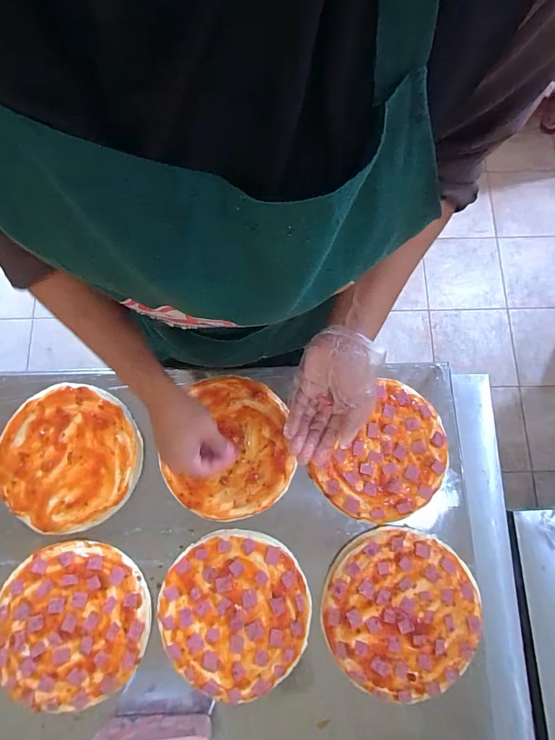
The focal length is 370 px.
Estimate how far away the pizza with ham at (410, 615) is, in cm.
48.0
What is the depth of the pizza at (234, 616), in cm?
48.6
